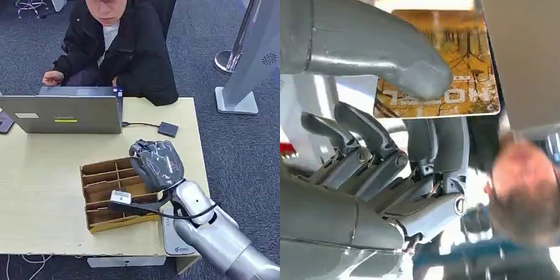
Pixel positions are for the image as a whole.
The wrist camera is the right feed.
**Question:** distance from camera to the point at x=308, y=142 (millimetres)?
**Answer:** It's roughly 1207 millimetres from the lens.

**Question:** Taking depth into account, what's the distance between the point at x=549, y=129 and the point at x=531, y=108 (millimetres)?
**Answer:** It comes to 29 millimetres.

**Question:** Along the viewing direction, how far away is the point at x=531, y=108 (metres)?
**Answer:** 0.286 metres.

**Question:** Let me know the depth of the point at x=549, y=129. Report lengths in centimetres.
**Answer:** I'd estimate 27.8 centimetres.

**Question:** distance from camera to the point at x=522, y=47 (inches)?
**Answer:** It's roughly 12.0 inches from the lens.

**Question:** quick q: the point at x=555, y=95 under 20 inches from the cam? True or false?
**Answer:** True

